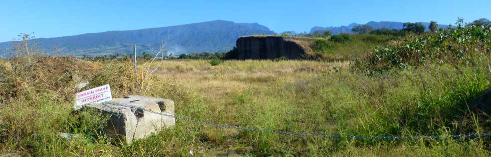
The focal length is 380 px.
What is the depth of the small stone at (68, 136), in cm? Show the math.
Opposite edges: (57, 134), (77, 137)
True size ≈ 23.2 cm
Size in the image = √((77 − 57)² + (137 − 134)²) = 20 px
Depth = focal length × true size / size in the image = 380 × 23.2 / 20 = 440.8 cm
